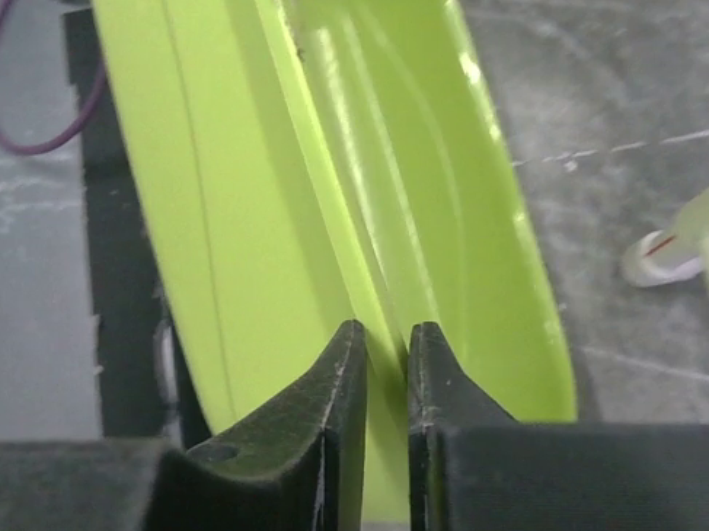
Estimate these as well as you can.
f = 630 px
- sensor-to-point (620, 149) distance: 481 millimetres
- depth to point (16, 216): 504 millimetres
- which farther point (256, 461) or point (166, 230): Point (166, 230)
- deeper object, point (578, 275) vs point (171, 255): Point (578, 275)
- camera depth of point (230, 200): 164 millimetres
- estimated 3D distance, point (166, 230) to point (620, 149): 413 millimetres
